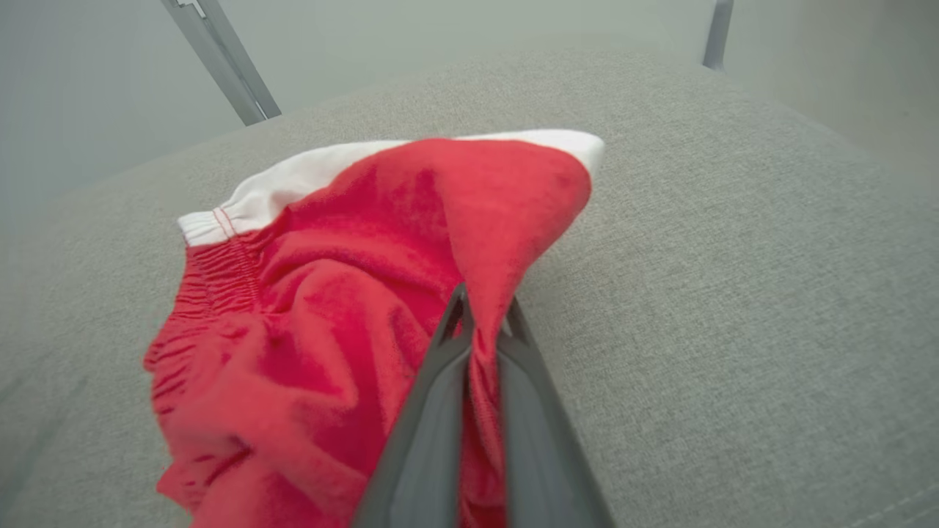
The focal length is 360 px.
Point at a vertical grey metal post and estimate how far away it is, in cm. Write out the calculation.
Pixel: (210, 34)
Edges: (205, 67), (241, 43)
Size in pixels = sqrt((241 - 205)**2 + (67 - 43)**2) = 43 px
Physical size ~ 7.5 cm
Depth = focal length * physical size / size in pixels = 360 * 7.5 / 43 = 62.8 cm
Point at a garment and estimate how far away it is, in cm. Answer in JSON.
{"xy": [347, 237], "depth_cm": 13.7}
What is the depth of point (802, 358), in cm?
13.6
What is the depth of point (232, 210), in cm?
15.4
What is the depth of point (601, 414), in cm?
13.6
